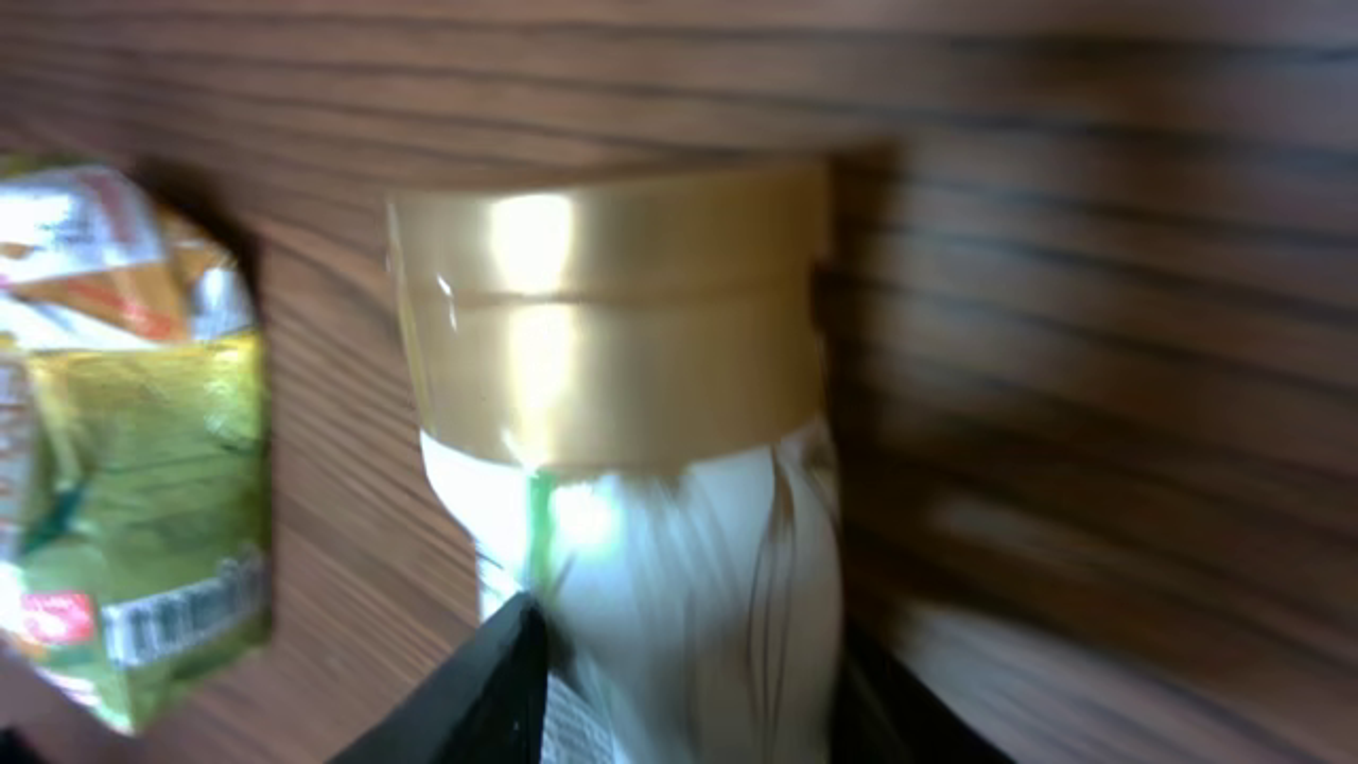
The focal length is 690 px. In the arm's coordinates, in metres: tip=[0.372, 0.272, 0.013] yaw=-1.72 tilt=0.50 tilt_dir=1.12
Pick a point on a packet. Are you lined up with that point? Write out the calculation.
Packet: pixel (134, 470)
Where the gripper would land: (671, 631)
Gap right in the picture ≈ -0.136 m
Gap up in the picture ≈ -0.003 m
Picture right, in the arm's axes = (cos(yaw), sin(yaw)) = (cos(-1.72), sin(-1.72)) = (-0.149, -0.989)
Picture up, in the arm's axes = (-sin(yaw), cos(yaw)) = (0.989, -0.149)
Move = gap right × picture right + gap up × picture up = -0.136 × (-0.149, -0.989) + (-0.003) × (0.989, -0.149) = (0.017, 0.135) m
New position = tip + move = (0.372, 0.272) + (0.017, 0.135) = (0.389, 0.407) m
Distance to move = √(0.017² + 0.135²) = 0.136 m
Lined up (within 0.02 m)? 0.136 ≥ 0.02, so no
